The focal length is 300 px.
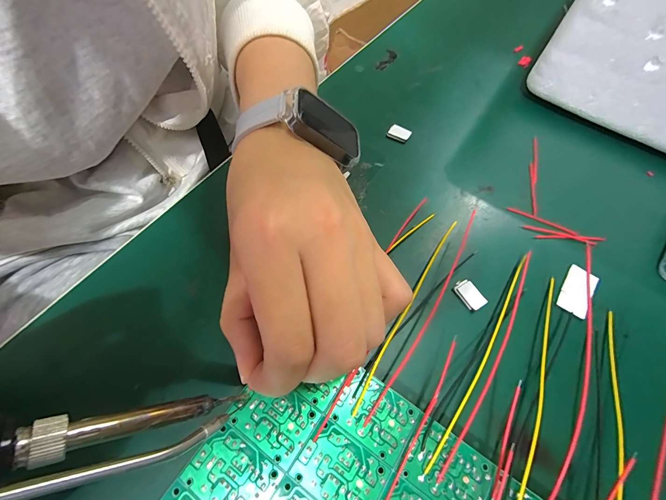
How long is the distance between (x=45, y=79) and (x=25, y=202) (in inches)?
4.55

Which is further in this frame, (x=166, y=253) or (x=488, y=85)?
(x=488, y=85)

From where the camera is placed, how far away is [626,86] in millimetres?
197

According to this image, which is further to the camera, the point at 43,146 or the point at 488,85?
the point at 488,85

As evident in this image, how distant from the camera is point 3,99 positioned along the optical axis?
6.80 inches

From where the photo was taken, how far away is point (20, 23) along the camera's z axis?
15.2cm

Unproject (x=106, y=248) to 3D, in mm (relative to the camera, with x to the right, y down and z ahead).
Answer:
(-194, -1, 258)

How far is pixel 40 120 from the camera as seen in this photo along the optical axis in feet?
0.613

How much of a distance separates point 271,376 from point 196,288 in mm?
85

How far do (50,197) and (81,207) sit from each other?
0.024 metres

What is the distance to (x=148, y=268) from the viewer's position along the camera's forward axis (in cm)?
17.3

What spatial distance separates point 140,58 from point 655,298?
353 millimetres

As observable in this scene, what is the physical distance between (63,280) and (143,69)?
6.97 inches

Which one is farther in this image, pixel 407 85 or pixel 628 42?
pixel 407 85

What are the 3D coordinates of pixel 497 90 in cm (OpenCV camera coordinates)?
(13.5, -13.1, 24.8)

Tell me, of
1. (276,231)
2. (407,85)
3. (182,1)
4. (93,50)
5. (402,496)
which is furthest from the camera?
(407,85)

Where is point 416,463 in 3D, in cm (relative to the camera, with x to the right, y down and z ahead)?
(3.4, 8.8, 12.4)

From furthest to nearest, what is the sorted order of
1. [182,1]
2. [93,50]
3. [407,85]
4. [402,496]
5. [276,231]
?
[407,85]
[93,50]
[182,1]
[402,496]
[276,231]

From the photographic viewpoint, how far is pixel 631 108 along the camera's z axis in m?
0.205

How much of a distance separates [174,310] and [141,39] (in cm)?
17.3

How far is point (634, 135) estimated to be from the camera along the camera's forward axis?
0.217 meters

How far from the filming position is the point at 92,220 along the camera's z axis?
0.246 metres

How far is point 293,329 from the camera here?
10.0 cm
